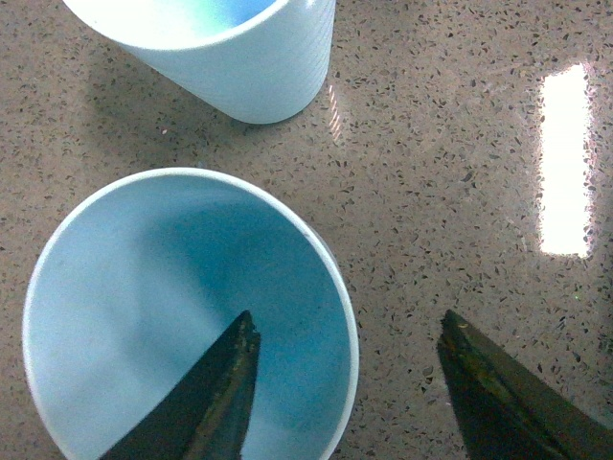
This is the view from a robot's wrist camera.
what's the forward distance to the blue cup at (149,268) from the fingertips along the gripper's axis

0.032m

